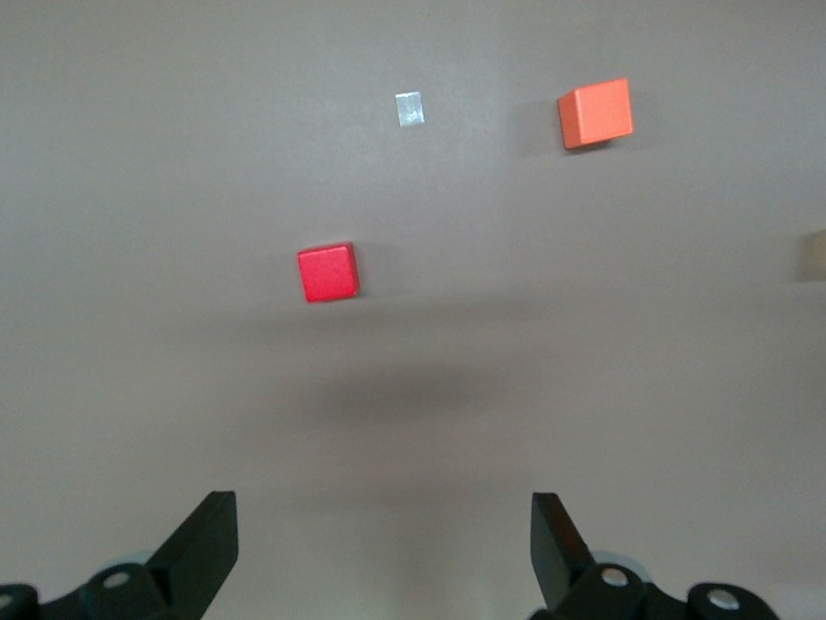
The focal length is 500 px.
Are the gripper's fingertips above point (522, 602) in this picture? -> yes
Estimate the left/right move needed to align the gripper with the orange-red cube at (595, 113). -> 171 millimeters to the right
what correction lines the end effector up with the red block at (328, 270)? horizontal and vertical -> 74 millimeters to the left and 77 millimeters up
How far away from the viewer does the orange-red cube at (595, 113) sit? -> 448 millimeters
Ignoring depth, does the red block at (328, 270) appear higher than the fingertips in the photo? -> yes
